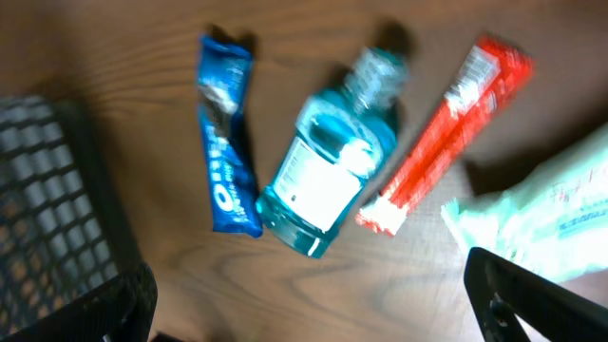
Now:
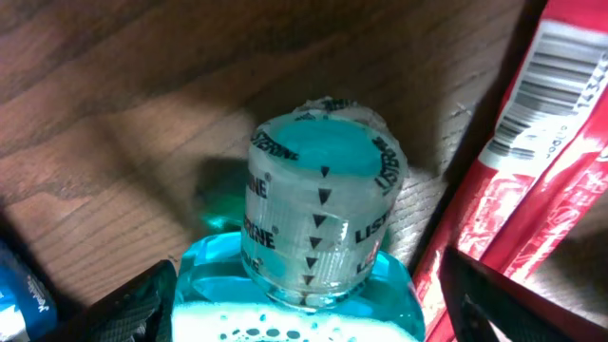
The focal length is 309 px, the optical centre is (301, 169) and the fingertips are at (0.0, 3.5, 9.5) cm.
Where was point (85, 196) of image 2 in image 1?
[287, 67]
